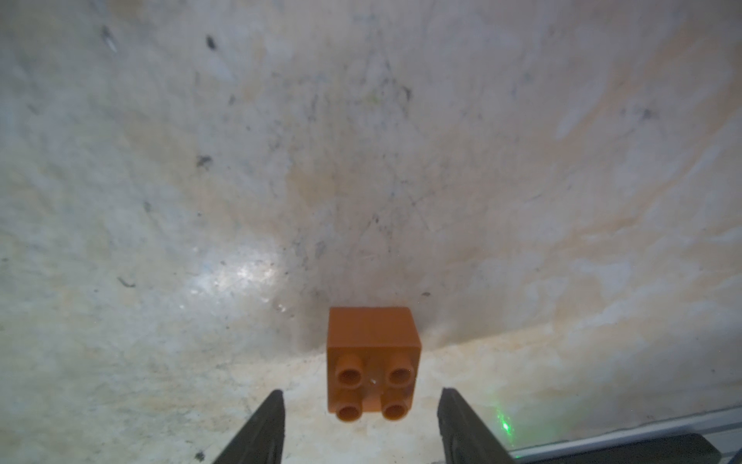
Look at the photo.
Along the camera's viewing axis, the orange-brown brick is 9 cm out.
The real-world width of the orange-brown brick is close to 3 cm.
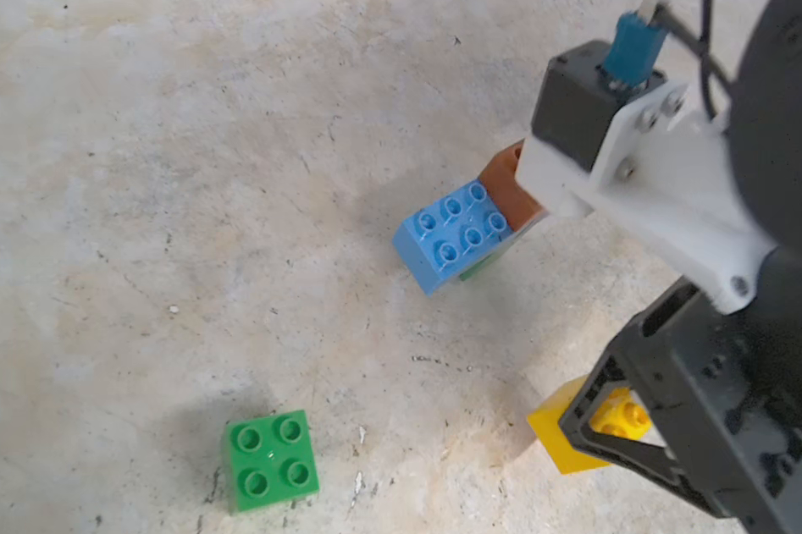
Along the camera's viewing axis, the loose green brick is 22 cm out.
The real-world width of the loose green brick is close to 3 cm.
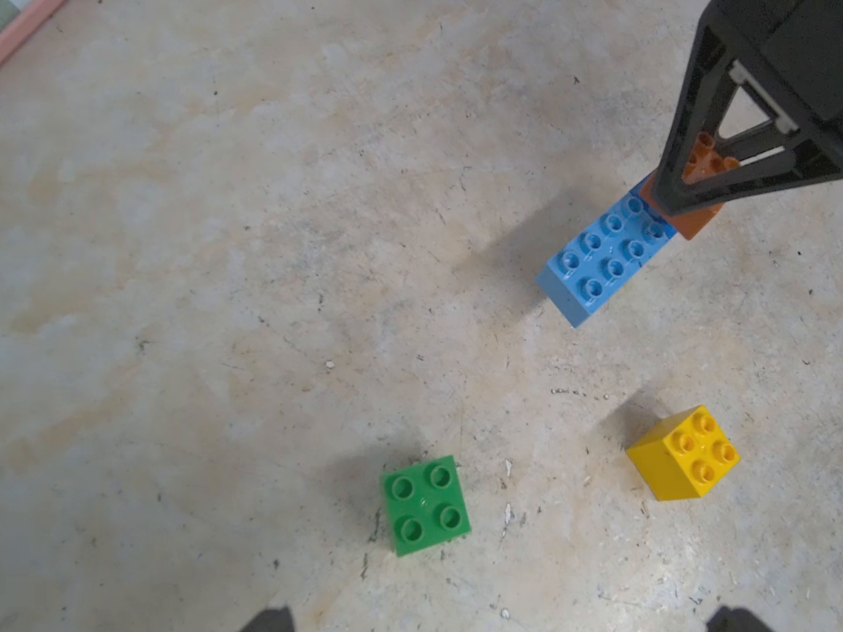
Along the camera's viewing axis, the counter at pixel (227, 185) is 26 cm out.
